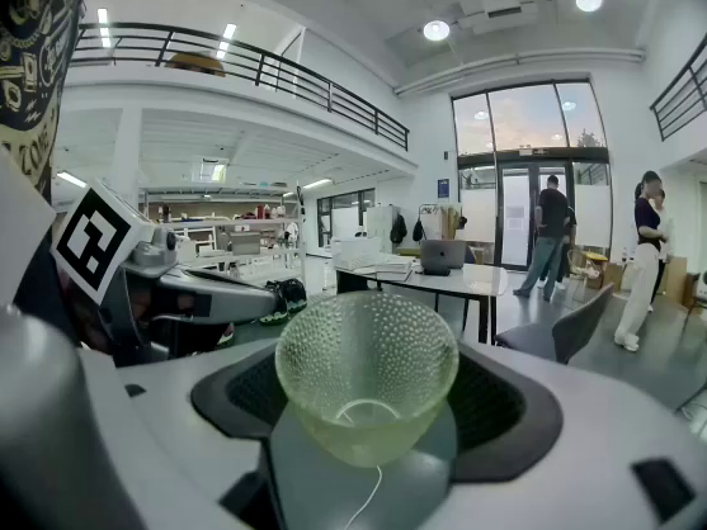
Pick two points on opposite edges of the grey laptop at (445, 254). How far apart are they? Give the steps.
Actual size ≈ 30.1 cm
Opposite edges: (420, 254), (465, 254)
Size in the image = 465 - 420 = 45 px
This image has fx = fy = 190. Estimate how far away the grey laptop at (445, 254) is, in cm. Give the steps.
Distance from the camera = focal length · actual size / size in the image = 190 · 30.1 / 45 = 127.1 cm
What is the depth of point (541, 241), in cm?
210.9
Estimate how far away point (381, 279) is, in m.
1.103
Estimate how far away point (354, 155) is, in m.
3.528
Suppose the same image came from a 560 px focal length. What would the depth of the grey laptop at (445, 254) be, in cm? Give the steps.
Distance from the camera = focal length · actual size / size in the image = 560 · 30.1 / 45 = 374.6 cm
